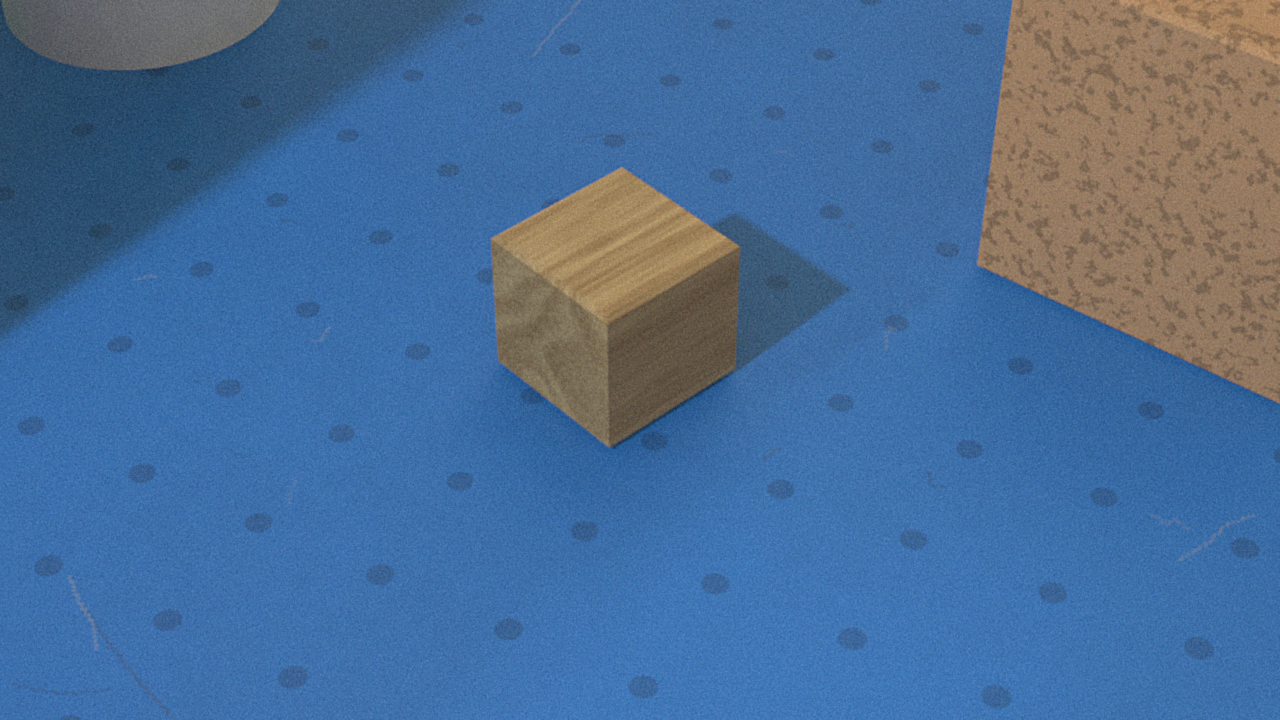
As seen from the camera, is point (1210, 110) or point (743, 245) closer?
point (1210, 110)

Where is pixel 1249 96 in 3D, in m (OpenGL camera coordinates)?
(0.084, 0.036, -0.297)

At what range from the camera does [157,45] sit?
38.8 centimetres

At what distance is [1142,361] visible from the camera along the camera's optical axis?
0.33 m

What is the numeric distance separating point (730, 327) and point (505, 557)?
1.98 inches

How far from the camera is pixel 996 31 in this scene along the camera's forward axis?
0.40 meters

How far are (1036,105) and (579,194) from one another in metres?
0.07

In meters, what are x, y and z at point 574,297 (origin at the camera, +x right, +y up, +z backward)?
(-0.009, 0.009, -0.304)

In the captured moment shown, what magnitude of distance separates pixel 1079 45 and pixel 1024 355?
50 mm

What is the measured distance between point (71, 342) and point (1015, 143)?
0.487 feet

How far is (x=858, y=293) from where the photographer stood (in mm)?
344

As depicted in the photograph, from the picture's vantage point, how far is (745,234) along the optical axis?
1.164 feet

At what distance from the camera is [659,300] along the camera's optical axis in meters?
0.31

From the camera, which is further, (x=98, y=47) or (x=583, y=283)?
(x=98, y=47)

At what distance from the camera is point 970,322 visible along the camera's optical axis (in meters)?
0.34

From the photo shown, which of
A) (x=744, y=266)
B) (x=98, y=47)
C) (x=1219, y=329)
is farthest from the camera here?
(x=98, y=47)

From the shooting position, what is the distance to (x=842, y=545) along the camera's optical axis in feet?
0.99
